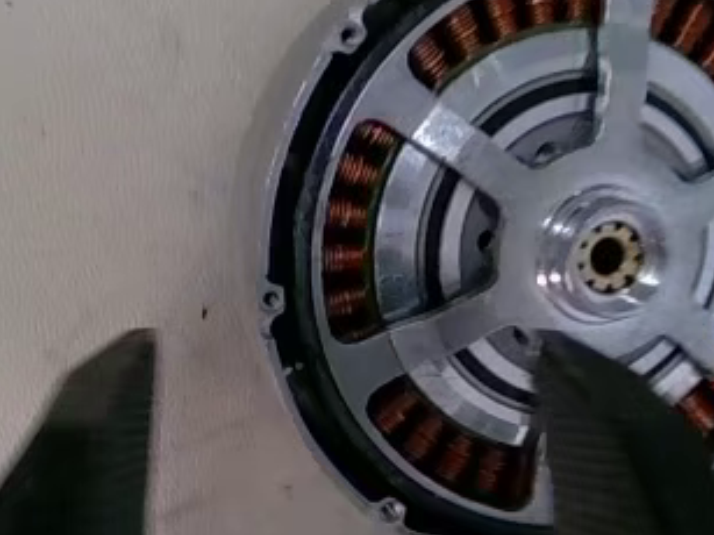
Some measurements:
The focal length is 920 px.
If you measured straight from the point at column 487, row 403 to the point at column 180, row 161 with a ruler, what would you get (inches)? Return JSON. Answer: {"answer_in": 2.4}
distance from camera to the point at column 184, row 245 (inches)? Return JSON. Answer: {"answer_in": 5.6}
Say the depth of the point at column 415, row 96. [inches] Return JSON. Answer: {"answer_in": 5.4}
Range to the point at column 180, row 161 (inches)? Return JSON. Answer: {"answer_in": 5.6}
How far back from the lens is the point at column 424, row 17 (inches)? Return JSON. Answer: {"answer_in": 5.4}
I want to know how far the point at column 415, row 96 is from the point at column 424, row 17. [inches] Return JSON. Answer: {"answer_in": 0.5}
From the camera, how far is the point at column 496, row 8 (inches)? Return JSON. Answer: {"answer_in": 5.5}
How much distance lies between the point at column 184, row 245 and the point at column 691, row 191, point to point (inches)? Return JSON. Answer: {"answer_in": 3.0}
